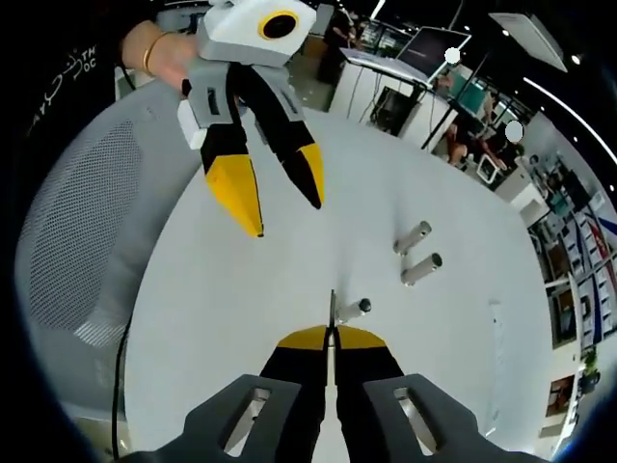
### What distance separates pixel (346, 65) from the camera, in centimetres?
136.3 cm

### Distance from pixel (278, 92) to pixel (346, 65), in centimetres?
191.2 cm

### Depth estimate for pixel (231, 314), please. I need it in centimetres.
19.0 cm

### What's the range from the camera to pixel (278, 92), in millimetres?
123 mm

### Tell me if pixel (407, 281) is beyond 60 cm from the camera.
No

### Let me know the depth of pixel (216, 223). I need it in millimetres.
237 mm

